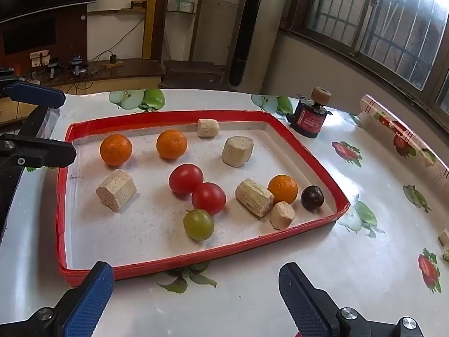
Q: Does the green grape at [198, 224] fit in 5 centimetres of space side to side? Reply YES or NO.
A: YES
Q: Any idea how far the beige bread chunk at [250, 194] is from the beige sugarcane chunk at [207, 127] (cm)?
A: The Euclidean distance from the beige bread chunk at [250, 194] to the beige sugarcane chunk at [207, 127] measures 12.7 centimetres.
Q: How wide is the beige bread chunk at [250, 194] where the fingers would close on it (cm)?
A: Edge to edge, the beige bread chunk at [250, 194] spans 2.6 centimetres.
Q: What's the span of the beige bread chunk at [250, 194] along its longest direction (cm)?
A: The estimated length of the beige bread chunk at [250, 194] is 4.0 centimetres.
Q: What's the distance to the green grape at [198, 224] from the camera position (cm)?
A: Looking through the camera, the green grape at [198, 224] is about 20.2 centimetres away.
